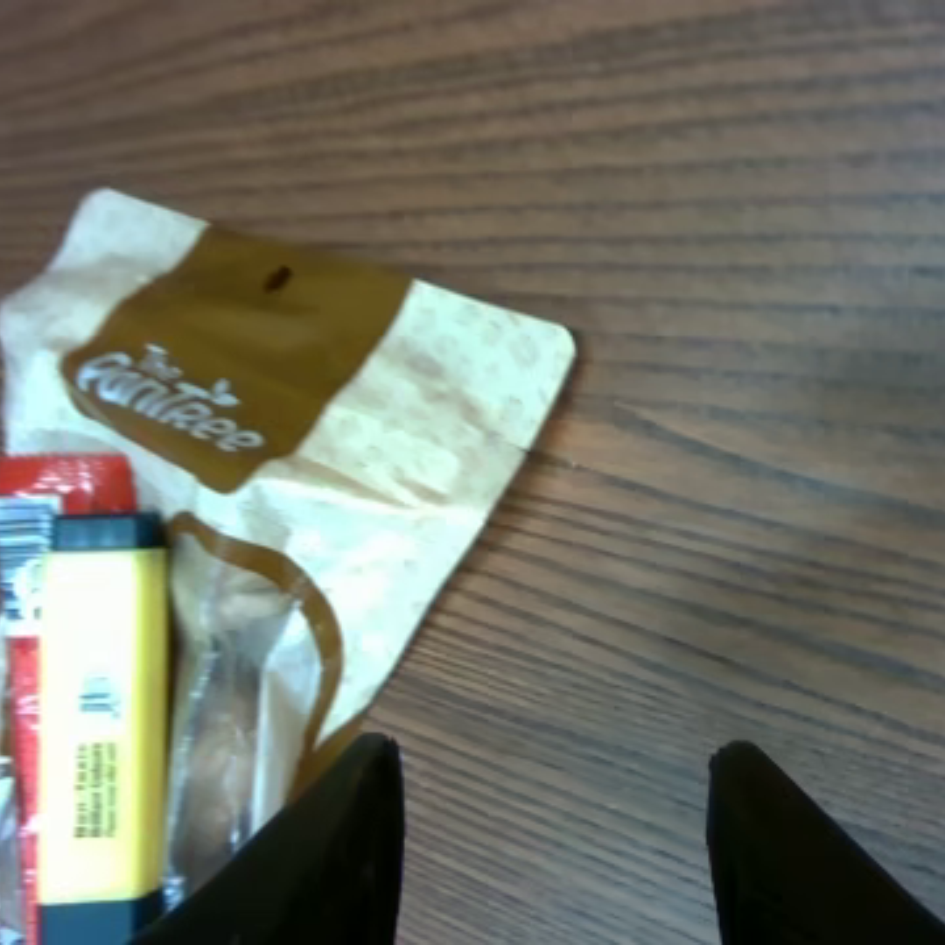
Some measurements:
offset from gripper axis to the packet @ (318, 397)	5.4 cm left and 0.8 cm up.
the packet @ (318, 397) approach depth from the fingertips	10.4 cm.
